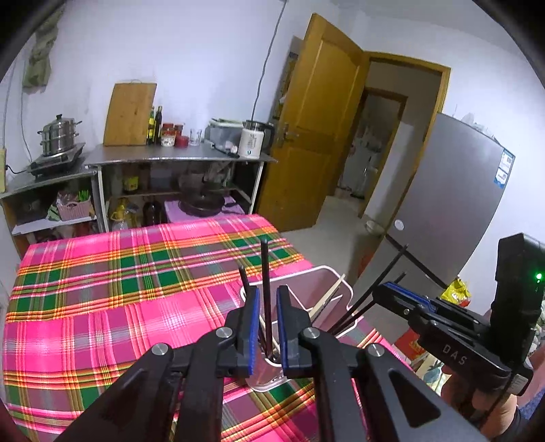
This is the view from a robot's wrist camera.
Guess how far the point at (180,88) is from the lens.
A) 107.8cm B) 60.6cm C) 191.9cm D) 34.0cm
A) 107.8cm
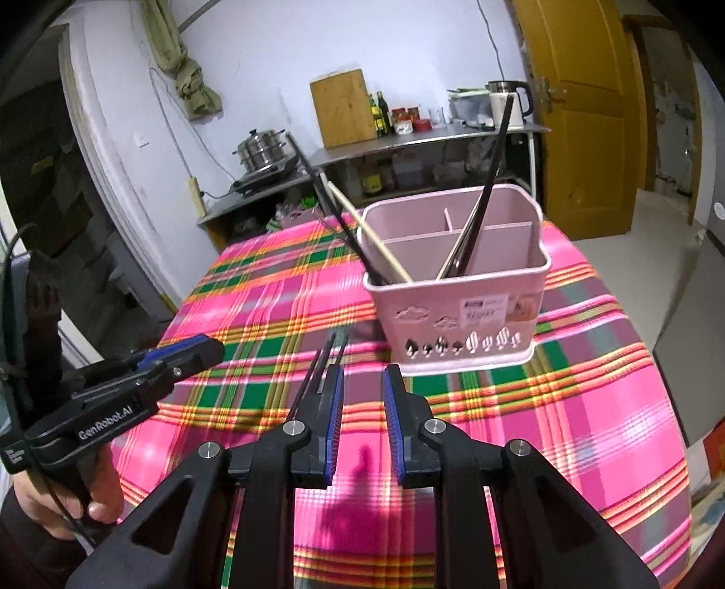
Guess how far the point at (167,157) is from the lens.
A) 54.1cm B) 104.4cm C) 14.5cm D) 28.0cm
B) 104.4cm
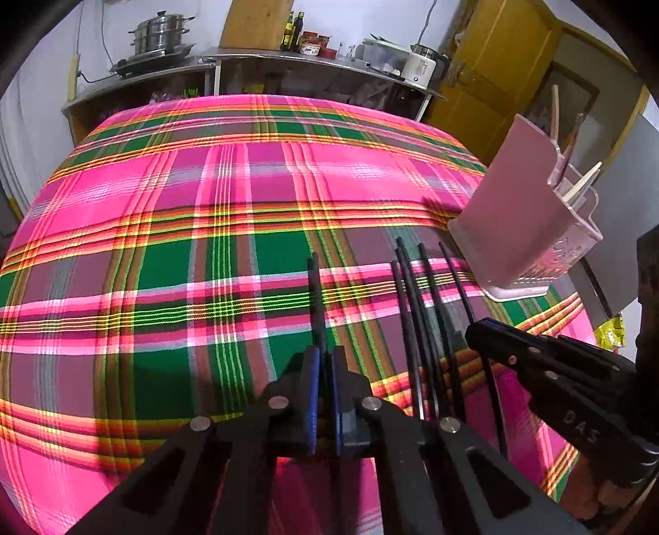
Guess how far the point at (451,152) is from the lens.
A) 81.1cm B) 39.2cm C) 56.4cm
B) 39.2cm
